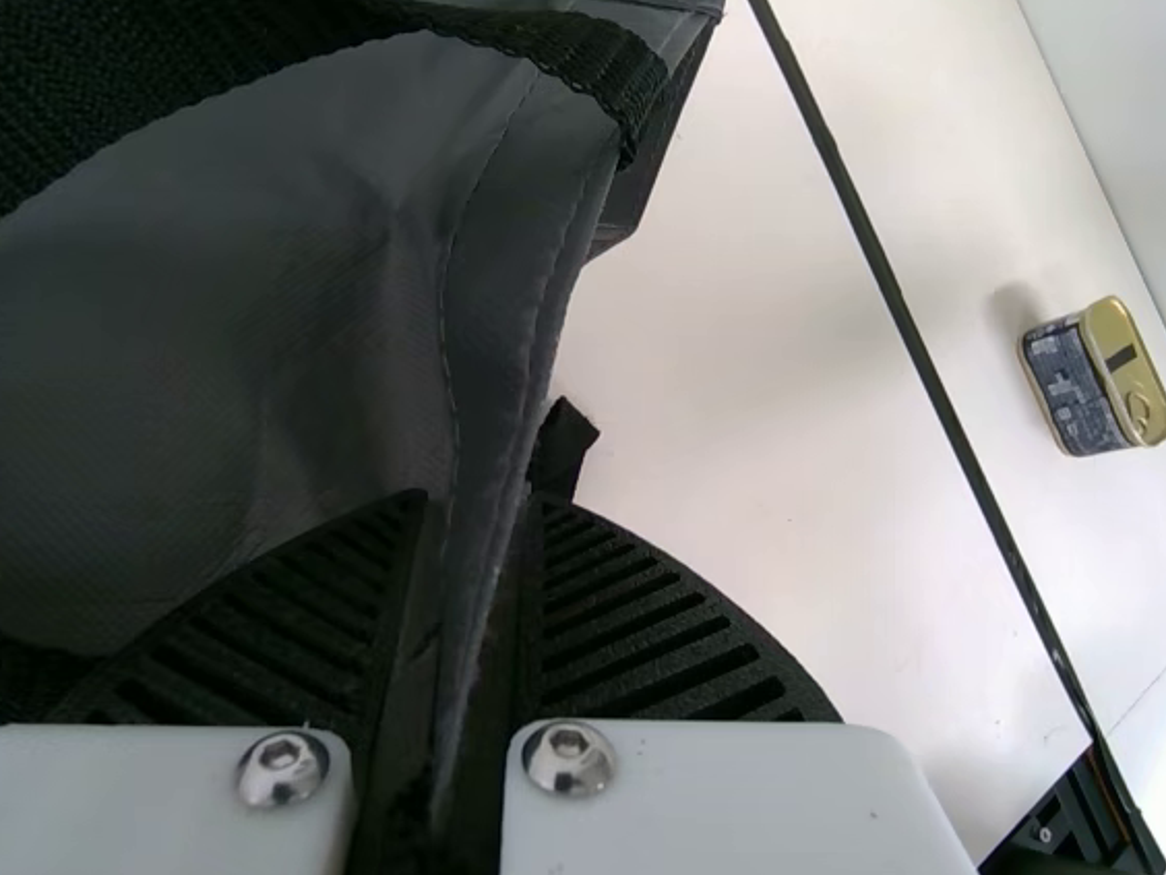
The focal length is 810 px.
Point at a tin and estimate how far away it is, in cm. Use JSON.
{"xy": [1090, 365], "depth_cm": 50.9}
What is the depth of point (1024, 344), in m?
0.542
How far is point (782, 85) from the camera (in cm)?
49.1
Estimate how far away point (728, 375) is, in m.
0.418
